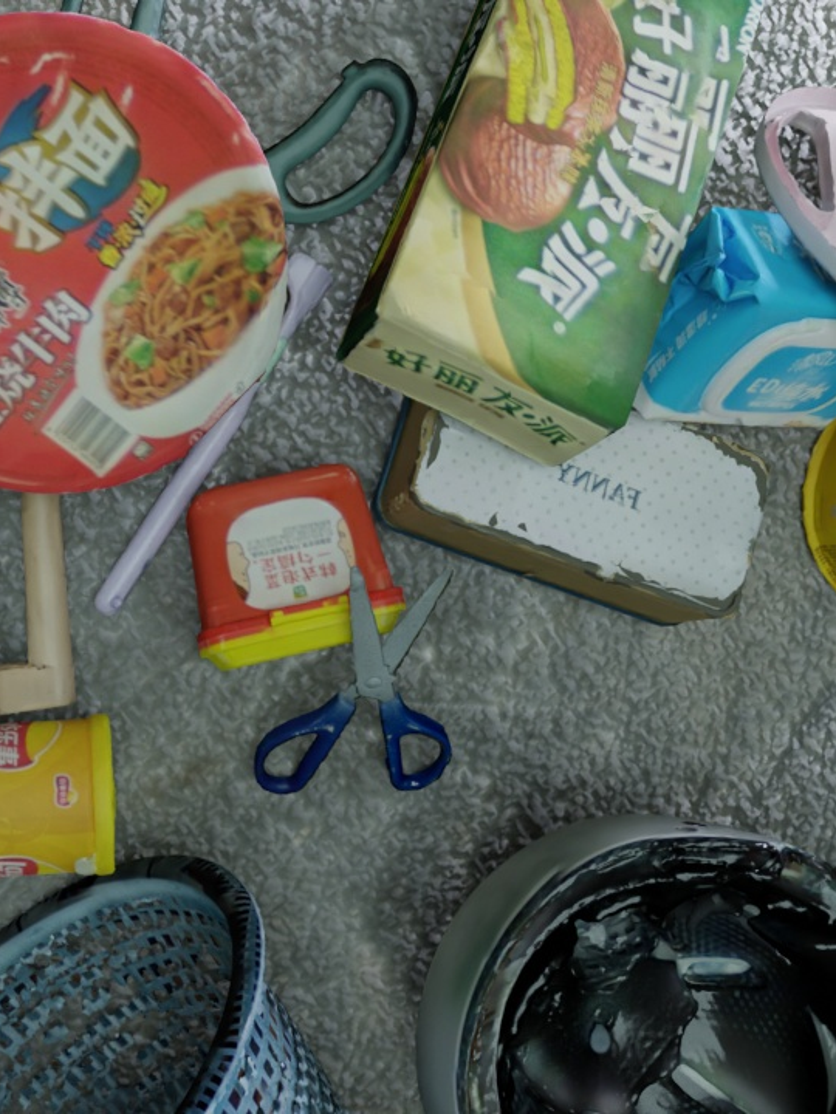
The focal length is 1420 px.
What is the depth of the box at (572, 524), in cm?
65.8
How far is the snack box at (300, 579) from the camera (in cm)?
63.6
